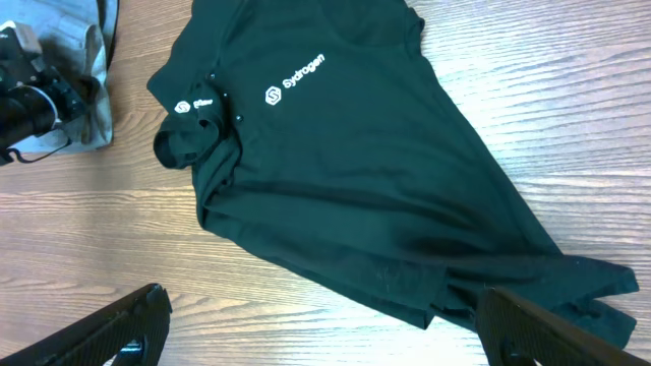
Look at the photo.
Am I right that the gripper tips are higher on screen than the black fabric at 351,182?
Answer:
no
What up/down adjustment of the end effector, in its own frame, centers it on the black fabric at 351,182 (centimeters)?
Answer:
down 10
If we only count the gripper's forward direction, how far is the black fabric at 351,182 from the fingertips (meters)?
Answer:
0.30
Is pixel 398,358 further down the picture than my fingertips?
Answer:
yes
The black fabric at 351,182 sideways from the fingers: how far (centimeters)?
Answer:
right 3
